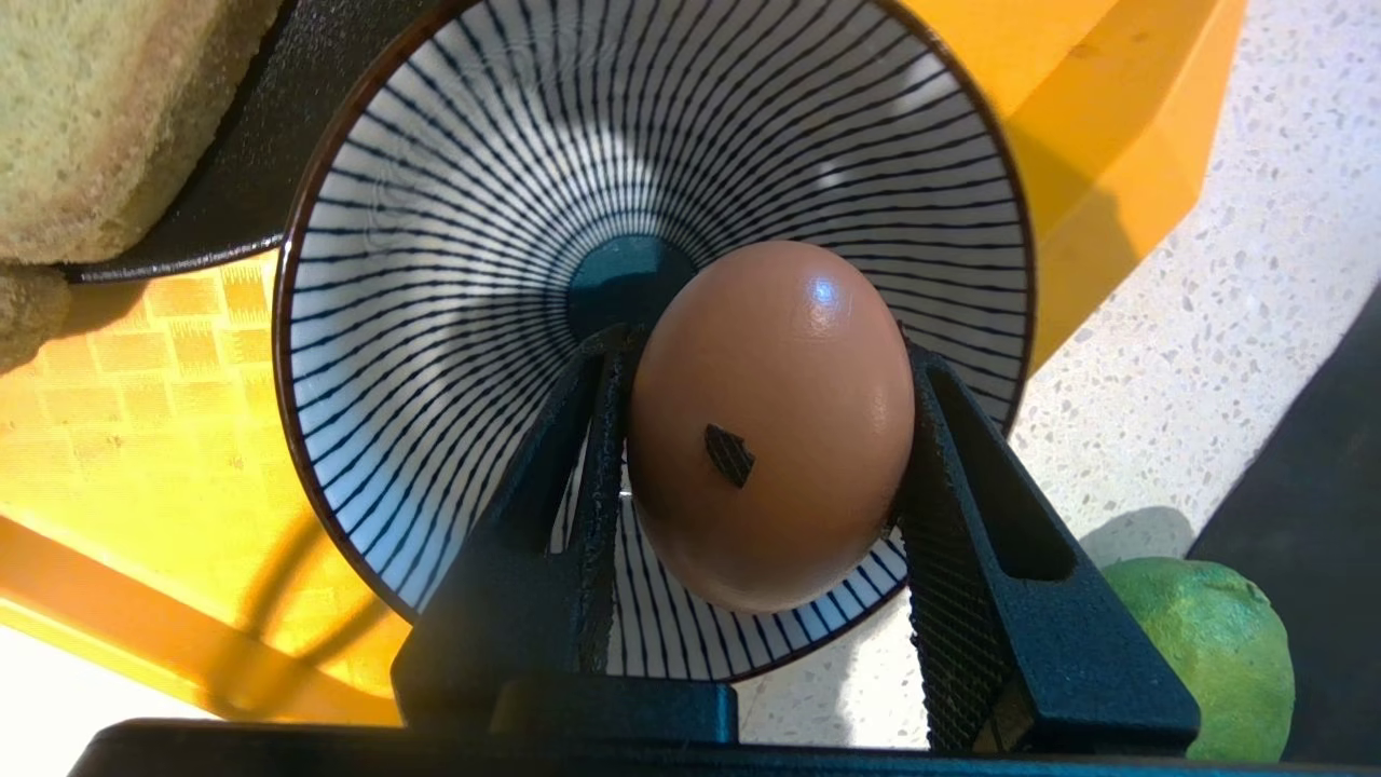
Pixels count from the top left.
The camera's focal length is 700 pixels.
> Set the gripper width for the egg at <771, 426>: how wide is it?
~4.0 cm
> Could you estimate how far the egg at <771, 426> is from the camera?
~8.9 cm
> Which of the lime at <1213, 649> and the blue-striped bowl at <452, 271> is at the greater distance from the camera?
The lime
